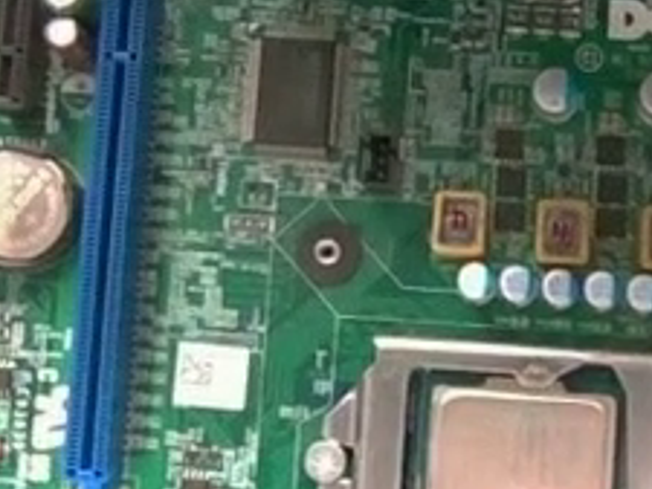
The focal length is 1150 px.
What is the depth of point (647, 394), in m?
0.20
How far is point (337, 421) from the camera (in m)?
0.21
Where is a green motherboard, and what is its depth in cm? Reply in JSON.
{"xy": [467, 203], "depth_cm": 20.2}
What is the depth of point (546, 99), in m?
0.20
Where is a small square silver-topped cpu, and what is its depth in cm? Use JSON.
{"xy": [520, 458], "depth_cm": 19.9}
